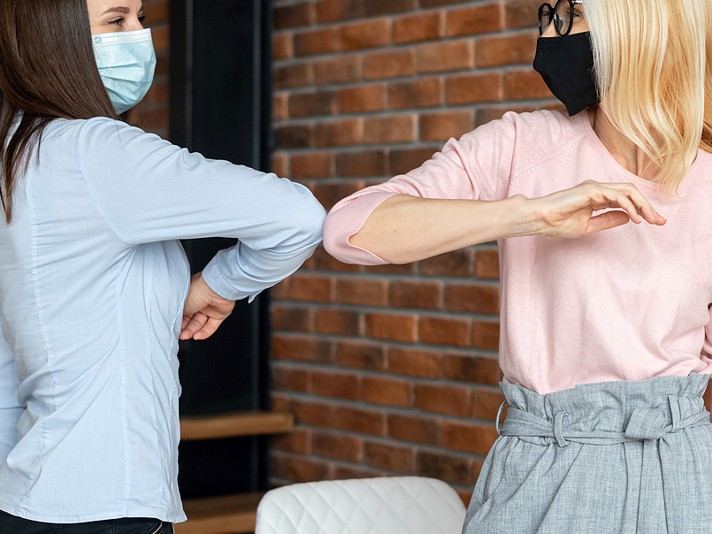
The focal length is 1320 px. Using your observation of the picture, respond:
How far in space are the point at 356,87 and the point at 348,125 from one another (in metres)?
0.10

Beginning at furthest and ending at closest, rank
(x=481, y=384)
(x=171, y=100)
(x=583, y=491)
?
(x=171, y=100) → (x=481, y=384) → (x=583, y=491)

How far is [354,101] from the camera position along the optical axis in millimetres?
3348

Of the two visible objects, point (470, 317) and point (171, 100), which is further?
point (171, 100)

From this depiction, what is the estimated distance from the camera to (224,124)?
3.55 m

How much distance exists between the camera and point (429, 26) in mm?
3121

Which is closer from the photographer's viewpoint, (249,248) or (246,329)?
(249,248)

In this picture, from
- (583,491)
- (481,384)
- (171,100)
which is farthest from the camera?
(171,100)

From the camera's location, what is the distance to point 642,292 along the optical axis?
1642mm

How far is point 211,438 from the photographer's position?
3.49 metres

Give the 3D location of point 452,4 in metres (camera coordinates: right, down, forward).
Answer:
(0.22, -0.61, 3.06)

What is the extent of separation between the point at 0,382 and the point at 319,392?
1.66 metres

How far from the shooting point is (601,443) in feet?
5.32

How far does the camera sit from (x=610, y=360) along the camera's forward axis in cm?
163

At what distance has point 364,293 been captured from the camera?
3322mm

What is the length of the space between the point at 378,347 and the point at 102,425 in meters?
1.64

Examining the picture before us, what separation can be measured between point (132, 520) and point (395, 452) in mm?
1572

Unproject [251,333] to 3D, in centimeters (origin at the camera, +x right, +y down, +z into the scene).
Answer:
(-28, 18, 359)

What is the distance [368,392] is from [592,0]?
5.96 feet

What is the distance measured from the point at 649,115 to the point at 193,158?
577 mm

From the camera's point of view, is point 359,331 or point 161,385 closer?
point 161,385

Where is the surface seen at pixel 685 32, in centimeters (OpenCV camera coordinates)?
(41, -29, 164)

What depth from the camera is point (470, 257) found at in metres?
3.00
